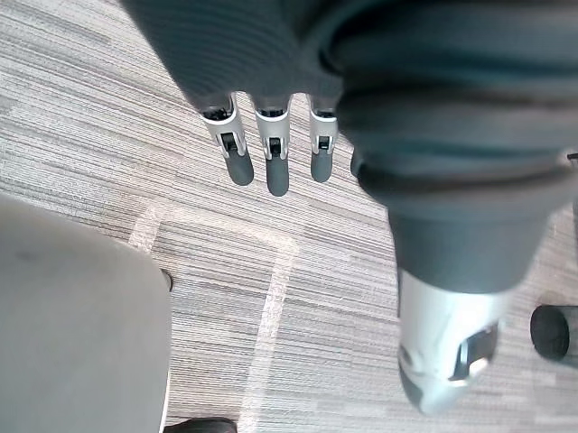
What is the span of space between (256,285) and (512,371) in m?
0.764

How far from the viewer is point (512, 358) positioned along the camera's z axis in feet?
2.486

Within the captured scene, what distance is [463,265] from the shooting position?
6.3 cm

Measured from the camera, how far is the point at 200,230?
20.34 inches

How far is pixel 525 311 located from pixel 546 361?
17.4 cm

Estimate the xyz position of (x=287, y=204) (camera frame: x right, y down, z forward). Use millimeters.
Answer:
(-21, -43, 584)

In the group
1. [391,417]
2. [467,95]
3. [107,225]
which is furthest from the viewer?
[391,417]

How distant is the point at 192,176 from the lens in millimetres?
524

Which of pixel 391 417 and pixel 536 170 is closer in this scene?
pixel 536 170

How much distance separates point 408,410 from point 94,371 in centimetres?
70.4

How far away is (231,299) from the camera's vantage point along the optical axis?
52.2 cm

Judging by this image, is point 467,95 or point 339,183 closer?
point 467,95

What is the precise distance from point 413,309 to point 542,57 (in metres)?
0.060

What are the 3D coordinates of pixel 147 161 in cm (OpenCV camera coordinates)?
(-27.5, -11.4, 50.0)

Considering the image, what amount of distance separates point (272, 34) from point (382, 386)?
705 millimetres

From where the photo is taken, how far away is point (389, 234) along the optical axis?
66.4 cm

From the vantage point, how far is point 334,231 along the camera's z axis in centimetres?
61.6

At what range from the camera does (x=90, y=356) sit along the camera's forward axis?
127 mm

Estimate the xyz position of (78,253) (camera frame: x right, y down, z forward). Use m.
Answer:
(-0.123, 0.017, 0.152)

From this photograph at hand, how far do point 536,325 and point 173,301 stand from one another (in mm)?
982

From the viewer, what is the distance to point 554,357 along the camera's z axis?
77.2 centimetres

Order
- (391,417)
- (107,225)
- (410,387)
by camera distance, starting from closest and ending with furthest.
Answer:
(410,387) < (107,225) < (391,417)
